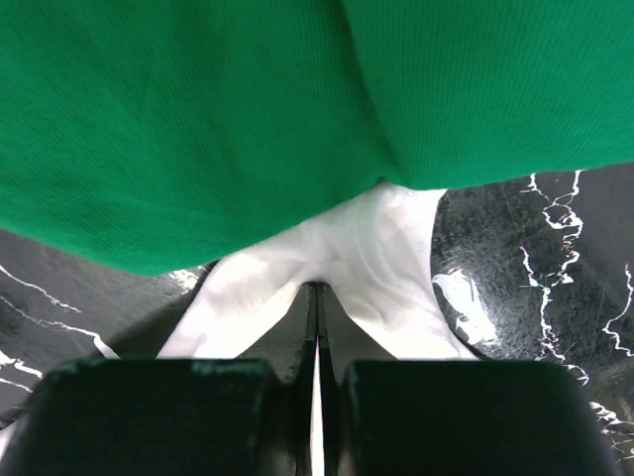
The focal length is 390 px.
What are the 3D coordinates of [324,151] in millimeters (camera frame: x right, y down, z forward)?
(1, -20, 85)

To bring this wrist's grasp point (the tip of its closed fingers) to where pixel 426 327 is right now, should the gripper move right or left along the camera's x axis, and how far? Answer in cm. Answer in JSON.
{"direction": "right", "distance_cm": 4.4}

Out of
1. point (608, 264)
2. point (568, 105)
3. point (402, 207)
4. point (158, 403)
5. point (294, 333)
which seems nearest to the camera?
point (158, 403)

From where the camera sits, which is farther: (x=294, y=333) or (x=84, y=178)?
(x=294, y=333)

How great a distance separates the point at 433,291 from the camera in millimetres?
158

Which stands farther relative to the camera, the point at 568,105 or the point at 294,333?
the point at 294,333

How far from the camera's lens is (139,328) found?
0.16 meters

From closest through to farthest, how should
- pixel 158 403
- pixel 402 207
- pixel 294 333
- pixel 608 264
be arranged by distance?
pixel 158 403
pixel 294 333
pixel 402 207
pixel 608 264

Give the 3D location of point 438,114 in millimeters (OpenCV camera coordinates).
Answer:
(21, -23, 68)

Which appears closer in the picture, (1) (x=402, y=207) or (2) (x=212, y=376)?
(2) (x=212, y=376)

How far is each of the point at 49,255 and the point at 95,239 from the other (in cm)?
7.5

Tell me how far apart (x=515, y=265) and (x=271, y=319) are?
3.87 inches

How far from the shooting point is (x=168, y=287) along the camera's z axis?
5.85 inches

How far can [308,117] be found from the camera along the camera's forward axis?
7.6 centimetres

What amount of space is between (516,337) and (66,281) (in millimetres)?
193

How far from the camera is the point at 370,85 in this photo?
0.07m

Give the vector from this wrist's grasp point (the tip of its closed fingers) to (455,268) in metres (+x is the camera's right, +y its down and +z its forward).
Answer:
(0.054, -0.009, 0.002)

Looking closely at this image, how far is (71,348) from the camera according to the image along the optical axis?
0.17 meters

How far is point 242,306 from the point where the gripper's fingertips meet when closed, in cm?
3.0

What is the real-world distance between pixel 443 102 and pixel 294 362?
5.5 cm

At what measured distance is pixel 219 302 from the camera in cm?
15.2

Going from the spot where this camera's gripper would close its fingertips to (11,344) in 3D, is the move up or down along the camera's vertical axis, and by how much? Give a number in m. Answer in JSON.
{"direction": "down", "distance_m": 0.024}

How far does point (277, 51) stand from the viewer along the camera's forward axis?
63 millimetres

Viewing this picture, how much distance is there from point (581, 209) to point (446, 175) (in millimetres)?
83

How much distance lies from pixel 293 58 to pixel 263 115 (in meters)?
0.01

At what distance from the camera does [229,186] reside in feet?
0.28

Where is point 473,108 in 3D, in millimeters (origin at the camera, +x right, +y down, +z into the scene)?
(26, -22, 65)
